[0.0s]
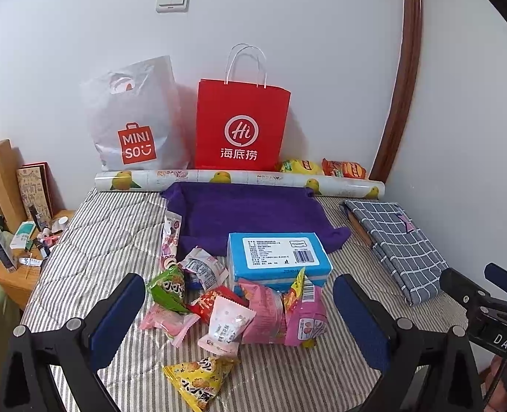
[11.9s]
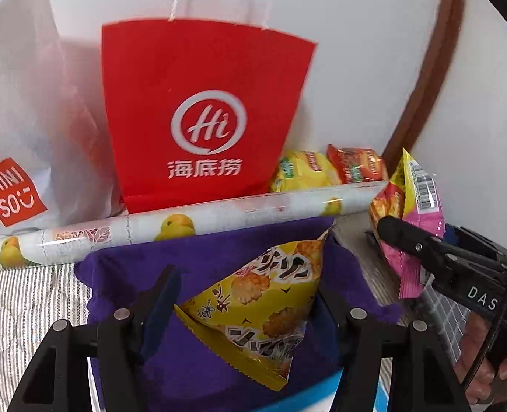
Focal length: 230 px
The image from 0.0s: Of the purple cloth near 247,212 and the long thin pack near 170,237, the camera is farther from the purple cloth.
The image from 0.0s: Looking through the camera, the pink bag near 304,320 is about 0.25 m away.
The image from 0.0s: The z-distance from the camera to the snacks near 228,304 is 0.27 m.
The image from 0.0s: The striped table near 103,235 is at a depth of 0.38 m.
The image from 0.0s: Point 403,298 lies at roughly 0.36 m from the camera.
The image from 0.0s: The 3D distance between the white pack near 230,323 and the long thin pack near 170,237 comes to 0.17 m.
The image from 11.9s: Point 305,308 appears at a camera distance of 0.08 m.
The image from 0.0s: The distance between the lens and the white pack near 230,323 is 0.25 m.
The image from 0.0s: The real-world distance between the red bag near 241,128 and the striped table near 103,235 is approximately 0.41 m.
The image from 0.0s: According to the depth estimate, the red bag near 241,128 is 0.55 m from the camera.
